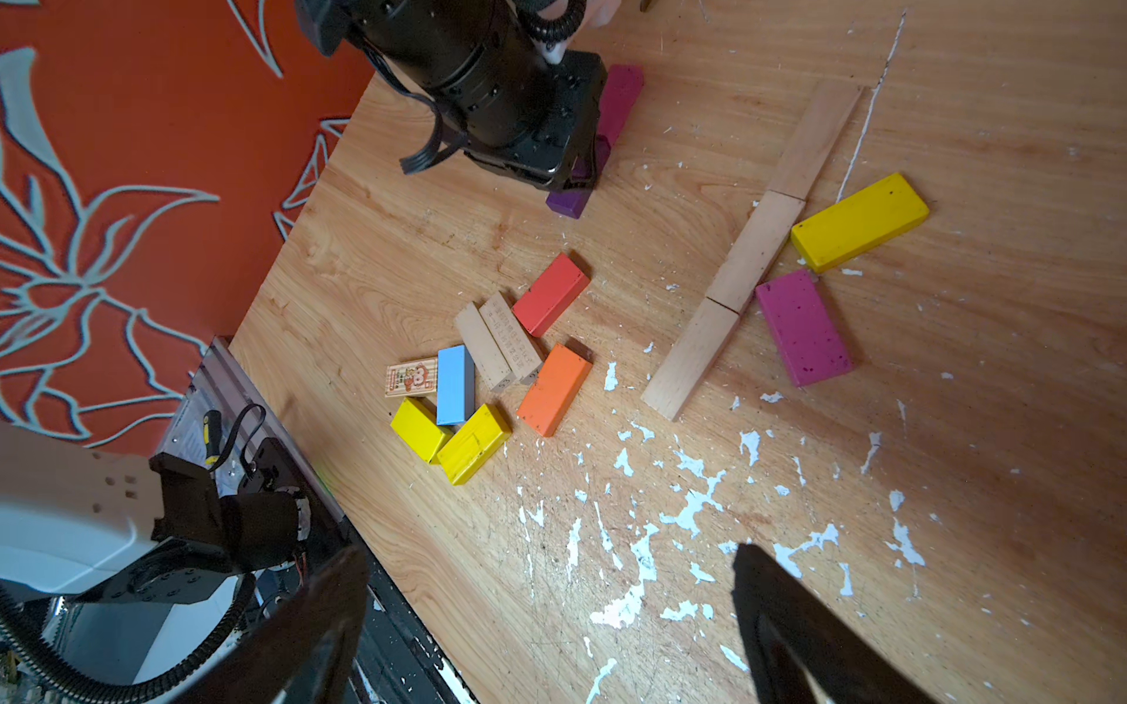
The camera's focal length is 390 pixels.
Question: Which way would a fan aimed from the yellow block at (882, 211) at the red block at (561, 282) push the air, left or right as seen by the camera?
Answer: left

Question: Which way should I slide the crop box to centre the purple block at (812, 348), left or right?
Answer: right

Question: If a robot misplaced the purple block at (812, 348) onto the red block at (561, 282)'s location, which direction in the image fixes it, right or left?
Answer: right

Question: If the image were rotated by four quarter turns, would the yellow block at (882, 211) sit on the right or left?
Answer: right

